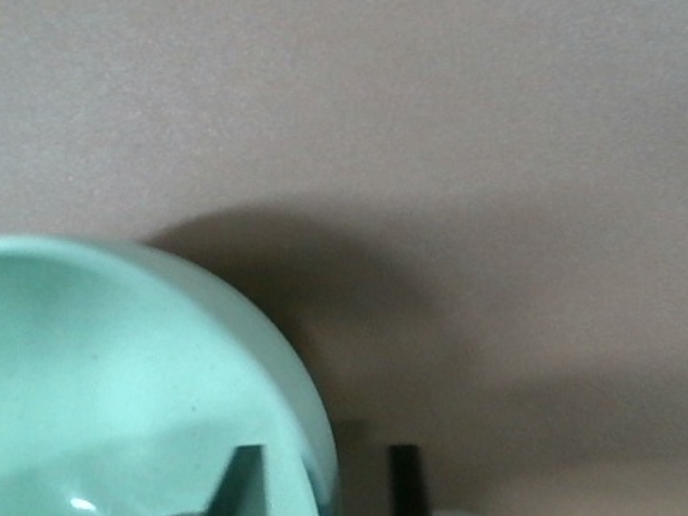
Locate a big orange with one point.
big orange not visible
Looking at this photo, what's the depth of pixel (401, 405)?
19.4 cm
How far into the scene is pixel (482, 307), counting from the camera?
18.1 cm
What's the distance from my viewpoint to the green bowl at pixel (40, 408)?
18.8 cm
